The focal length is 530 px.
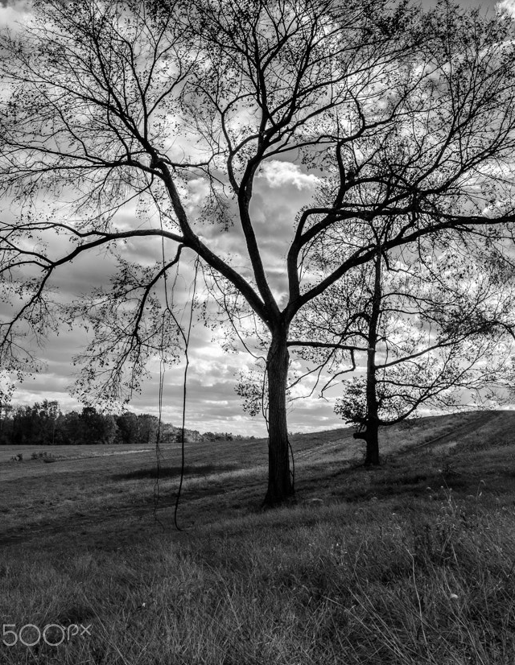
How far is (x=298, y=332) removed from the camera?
1945 cm

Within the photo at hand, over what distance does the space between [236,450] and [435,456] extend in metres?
24.3

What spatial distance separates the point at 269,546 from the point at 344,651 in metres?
4.16

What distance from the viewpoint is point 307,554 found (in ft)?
18.2

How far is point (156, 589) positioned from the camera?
480cm

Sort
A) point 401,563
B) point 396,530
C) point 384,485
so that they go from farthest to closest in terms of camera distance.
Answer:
point 384,485, point 396,530, point 401,563

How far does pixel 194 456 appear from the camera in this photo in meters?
43.6

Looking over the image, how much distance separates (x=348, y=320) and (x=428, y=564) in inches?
583

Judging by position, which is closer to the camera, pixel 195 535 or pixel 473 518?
pixel 473 518

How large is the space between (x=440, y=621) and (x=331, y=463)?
88.5 ft

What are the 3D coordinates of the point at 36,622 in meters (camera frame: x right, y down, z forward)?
(-1.75, 2.29, 4.32)

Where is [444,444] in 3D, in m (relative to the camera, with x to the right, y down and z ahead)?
(11.79, 7.05, 33.19)

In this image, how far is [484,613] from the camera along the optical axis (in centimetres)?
329

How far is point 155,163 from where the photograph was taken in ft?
53.5

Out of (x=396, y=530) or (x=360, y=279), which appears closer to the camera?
(x=396, y=530)

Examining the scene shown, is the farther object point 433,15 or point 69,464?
point 69,464

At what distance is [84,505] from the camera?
24334 millimetres

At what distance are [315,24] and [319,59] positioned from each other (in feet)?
2.95

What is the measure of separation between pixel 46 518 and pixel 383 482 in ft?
45.0

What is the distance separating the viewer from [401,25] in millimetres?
13236

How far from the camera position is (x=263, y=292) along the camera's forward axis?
1642 centimetres

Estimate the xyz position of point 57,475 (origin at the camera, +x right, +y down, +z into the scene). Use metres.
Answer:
(-13.72, 9.79, 37.06)

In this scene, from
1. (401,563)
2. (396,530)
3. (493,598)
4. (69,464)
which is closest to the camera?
(493,598)
